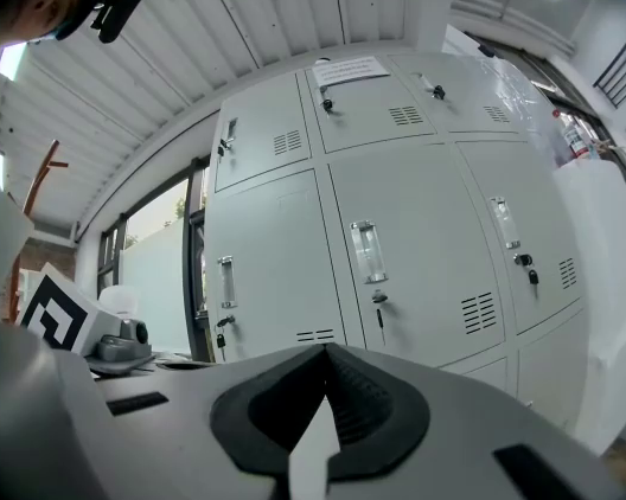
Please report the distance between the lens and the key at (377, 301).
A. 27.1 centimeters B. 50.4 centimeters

A

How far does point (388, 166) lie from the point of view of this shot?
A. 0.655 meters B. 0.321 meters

B

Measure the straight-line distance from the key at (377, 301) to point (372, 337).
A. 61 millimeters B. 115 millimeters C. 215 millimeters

A

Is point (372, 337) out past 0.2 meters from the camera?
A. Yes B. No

A

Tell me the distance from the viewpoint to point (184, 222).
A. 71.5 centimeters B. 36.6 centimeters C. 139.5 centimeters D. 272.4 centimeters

C

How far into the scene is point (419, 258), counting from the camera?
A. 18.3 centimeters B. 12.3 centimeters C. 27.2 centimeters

C

